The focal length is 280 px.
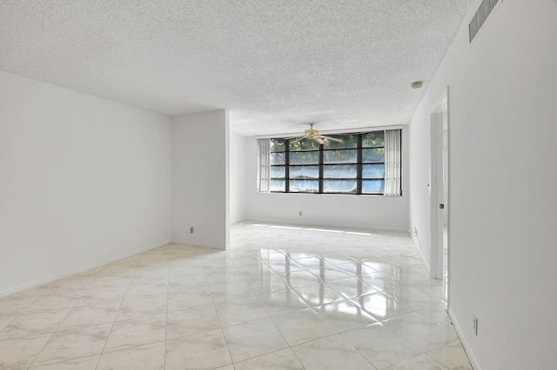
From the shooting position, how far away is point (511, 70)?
4.54ft

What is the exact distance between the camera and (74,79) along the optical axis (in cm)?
338

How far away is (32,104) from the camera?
333cm

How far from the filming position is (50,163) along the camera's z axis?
351 cm

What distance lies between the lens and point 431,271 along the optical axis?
11.8 feet

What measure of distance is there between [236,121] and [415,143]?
3536mm

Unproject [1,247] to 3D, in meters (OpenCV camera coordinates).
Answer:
(-3.02, 0.69, 3.07)

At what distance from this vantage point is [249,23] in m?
2.15

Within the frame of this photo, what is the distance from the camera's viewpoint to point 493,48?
1602mm

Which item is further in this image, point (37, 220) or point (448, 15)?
point (37, 220)

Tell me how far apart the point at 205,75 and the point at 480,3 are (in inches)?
102

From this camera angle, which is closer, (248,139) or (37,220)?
(37,220)

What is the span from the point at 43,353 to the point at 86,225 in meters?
2.23

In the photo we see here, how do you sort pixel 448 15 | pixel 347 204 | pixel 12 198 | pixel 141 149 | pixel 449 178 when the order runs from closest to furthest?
pixel 448 15, pixel 449 178, pixel 12 198, pixel 141 149, pixel 347 204

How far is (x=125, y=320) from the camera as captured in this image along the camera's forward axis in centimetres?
257

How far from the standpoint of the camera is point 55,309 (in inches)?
109

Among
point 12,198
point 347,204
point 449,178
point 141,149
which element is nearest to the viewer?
point 449,178

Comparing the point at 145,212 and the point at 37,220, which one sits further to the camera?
the point at 145,212

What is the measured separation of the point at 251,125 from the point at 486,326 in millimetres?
5568

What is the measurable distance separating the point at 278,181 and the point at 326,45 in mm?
5709

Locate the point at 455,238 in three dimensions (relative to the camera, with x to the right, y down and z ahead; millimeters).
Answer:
(1491, 451, 2373)

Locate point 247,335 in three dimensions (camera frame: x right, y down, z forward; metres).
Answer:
(-0.25, 1.24, 2.31)

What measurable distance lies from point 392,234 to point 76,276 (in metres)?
5.80
